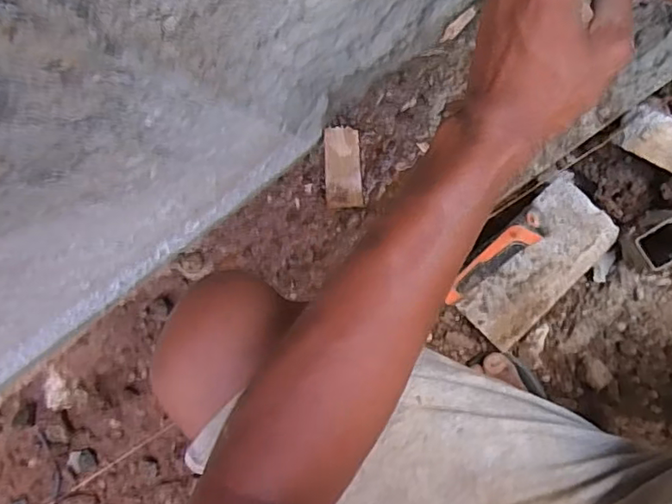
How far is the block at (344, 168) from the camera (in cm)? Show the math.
Endpoints: (340, 126), (345, 208)
Actual size ~ 9.8 cm
Apparent size = sqrt((345 - 340)**2 + (208 - 126)**2) = 82 px
Focal length ~ 570 px
Depth = focal length * actual size / apparent size = 570 * 9.8 / 82 = 68.1 cm
